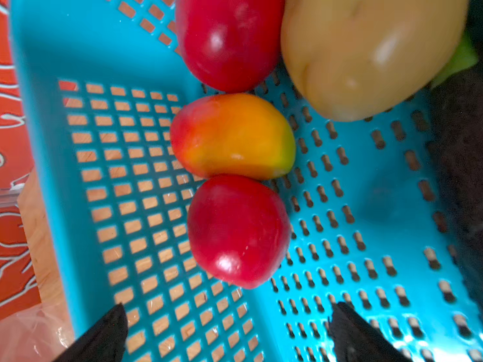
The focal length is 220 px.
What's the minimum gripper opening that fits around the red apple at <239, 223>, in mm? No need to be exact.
about 57 mm
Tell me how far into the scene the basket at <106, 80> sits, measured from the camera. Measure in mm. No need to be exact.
about 145 mm
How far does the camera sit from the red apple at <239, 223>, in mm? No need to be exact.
about 108 mm
